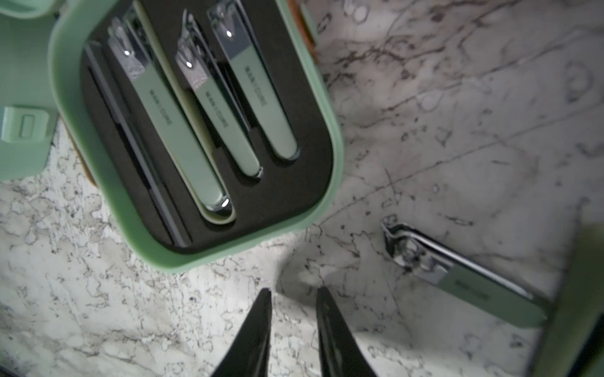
Operator: If the photo is revealed on screen with an upward wipe, which of the clippers at pixel (226, 130) or the loose clipper at pixel (474, 287) shows up first?
Robot: the loose clipper
Operator: If the robot must leave behind whichever item appears nearer the top of the photo, which of the loose clipper at pixel (474, 287) or the clippers at pixel (226, 130) does it take?
Robot: the loose clipper
Operator: Counting the loose clipper at pixel (474, 287) and the clippers at pixel (226, 130), how many lie further left in the image than the clippers at pixel (226, 130): one or none?
Robot: none
Operator: If a tape measure were stretched from the clippers at pixel (226, 130) to the loose clipper at pixel (474, 287), which way would it unroll in the image, right or left?
Robot: right
